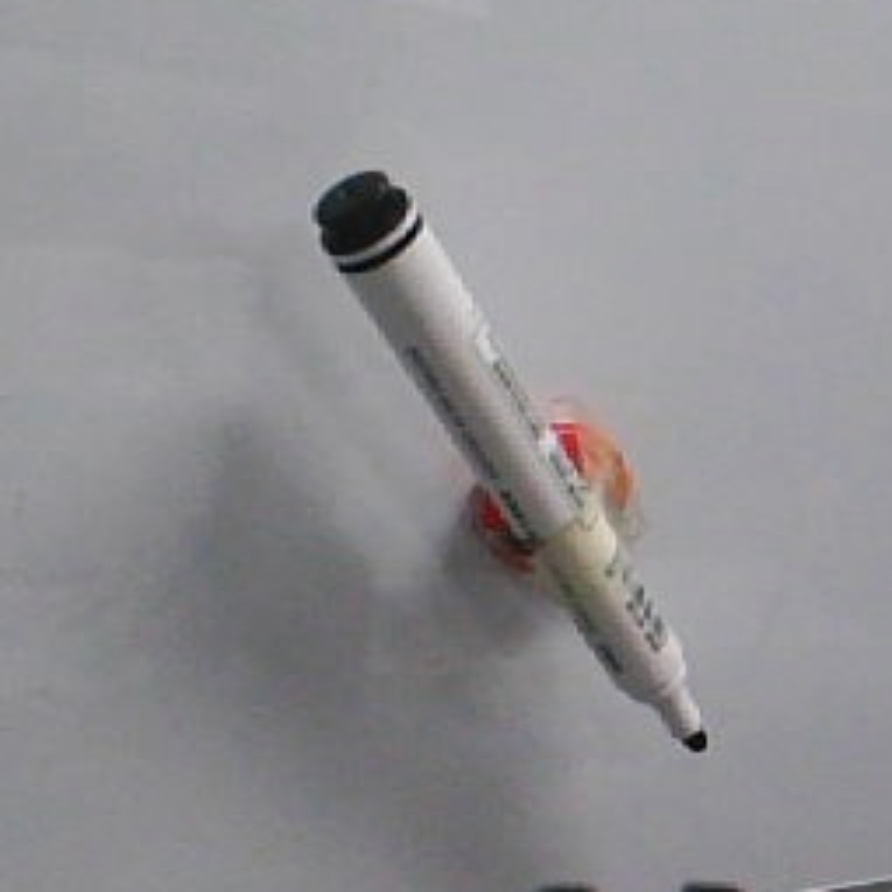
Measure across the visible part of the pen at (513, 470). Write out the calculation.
True span ≈ 1.4 cm
Endpoints: (486, 488), (559, 440)
Span in the image = √((559 − 486)² + (488 − 440)²) = 87 px
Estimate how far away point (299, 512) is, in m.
0.291
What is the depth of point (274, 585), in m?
0.294
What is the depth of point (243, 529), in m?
0.287
